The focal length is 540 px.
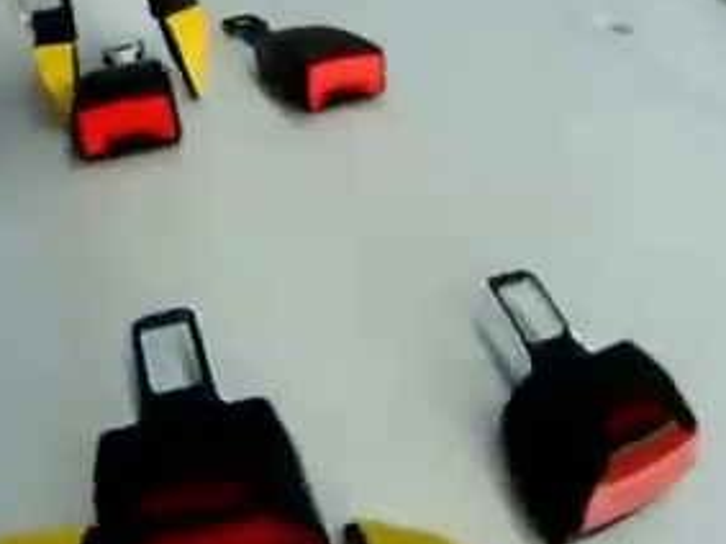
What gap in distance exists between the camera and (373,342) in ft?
0.581

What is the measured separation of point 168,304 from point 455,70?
0.245m

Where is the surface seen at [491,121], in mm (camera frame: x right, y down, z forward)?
(74, -81, 288)

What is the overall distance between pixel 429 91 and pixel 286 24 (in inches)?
5.43

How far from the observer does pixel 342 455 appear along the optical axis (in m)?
0.148

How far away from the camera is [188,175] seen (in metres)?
0.230

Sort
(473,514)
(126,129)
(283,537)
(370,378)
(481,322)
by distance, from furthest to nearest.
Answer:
1. (126,129)
2. (481,322)
3. (370,378)
4. (473,514)
5. (283,537)

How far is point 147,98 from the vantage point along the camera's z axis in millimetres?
222

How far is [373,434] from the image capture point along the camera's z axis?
0.154m

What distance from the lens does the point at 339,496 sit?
0.140 m

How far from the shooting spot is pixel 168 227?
0.673 ft

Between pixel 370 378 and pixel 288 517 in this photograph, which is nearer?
pixel 288 517

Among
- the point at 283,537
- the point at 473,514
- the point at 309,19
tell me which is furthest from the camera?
the point at 309,19

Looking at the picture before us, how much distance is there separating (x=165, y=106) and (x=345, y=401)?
15.6 centimetres

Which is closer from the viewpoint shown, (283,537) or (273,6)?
(283,537)

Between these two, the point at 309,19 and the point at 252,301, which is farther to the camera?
the point at 309,19

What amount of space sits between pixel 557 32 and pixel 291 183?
0.325m

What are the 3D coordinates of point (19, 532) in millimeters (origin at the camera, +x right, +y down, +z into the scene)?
(-90, 74, 115)

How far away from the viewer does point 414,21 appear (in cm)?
39.0

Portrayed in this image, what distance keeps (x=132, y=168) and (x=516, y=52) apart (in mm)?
286

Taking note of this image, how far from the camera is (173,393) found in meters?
0.136

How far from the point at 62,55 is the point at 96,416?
191mm

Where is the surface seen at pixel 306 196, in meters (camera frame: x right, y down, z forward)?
(-0.023, -0.032, 0.225)
